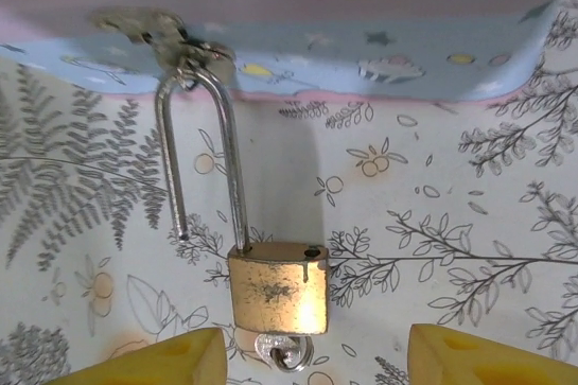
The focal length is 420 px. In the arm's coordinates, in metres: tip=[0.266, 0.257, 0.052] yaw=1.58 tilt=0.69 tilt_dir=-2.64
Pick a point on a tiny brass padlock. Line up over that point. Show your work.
Tiny brass padlock: at (278, 279)
Spot straight below the gripper: (362, 320)
Error right in the image: about -0.019 m
Error up in the image: about 0.014 m
Image right, in the arm's axes = (cos(yaw), sin(yaw)) = (cos(1.58), sin(1.58)) = (-0.009, 1.000)
Image up, in the arm's axes = (-sin(yaw), cos(yaw)) = (-1.000, -0.009)
Move = error right * image right + error up * image up = -0.019 * (-0.009, 1.000) + 0.014 * (-1.000, -0.009) = (-0.014, -0.019) m
Goal = tip + move = (0.266, 0.257) + (-0.014, -0.019) = (0.252, 0.238) m
Length of the move = sqrt((-0.014)^2 + (-0.019)^2) = 0.024 m
Lined up before moving (within 0.02 m)? 0.024 >= 0.02, so no
